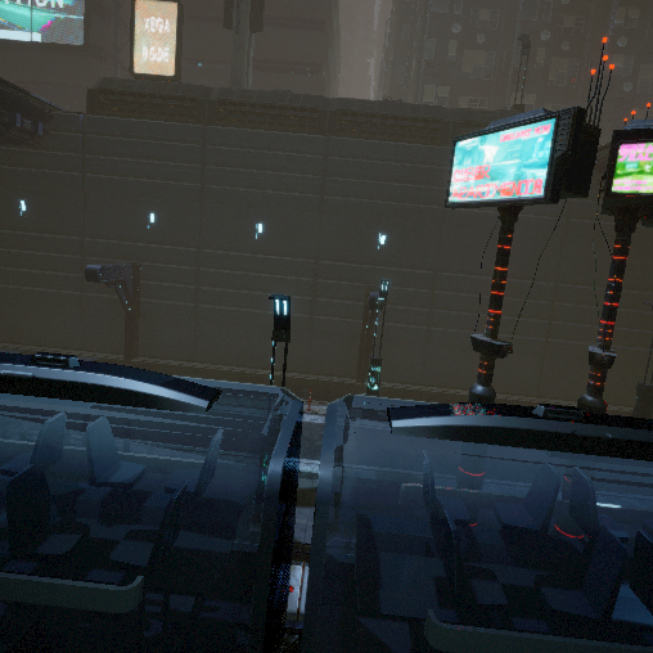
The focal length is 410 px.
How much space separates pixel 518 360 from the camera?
2110 cm

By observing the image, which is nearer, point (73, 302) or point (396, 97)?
point (73, 302)

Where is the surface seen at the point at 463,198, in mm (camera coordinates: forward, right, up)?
(8684, 2968, 2789)

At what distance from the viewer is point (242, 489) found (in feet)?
37.6

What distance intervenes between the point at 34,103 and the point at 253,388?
1657 centimetres

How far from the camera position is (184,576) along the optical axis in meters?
4.41

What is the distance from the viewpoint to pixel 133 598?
391 centimetres

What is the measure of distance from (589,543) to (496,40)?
3420 centimetres

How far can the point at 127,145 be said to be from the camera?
65.2ft

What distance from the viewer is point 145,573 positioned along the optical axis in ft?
14.3

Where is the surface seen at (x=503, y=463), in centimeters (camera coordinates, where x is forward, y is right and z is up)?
(1414, 600, -459)

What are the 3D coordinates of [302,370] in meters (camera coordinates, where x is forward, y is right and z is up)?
(21.82, -1.23, -2.25)

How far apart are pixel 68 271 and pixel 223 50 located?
1934 cm

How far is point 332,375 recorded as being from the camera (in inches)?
857

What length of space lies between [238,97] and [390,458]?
17988 millimetres

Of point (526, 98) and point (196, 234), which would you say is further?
point (526, 98)

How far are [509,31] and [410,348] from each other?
23529 millimetres

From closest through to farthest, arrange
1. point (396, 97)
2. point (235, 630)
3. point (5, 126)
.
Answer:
point (235, 630) < point (5, 126) < point (396, 97)

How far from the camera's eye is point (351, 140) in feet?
63.2

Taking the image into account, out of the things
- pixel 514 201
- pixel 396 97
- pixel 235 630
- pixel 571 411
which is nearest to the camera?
pixel 571 411

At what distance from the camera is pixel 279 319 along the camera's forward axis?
8.67 metres

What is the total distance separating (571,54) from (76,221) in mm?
34105
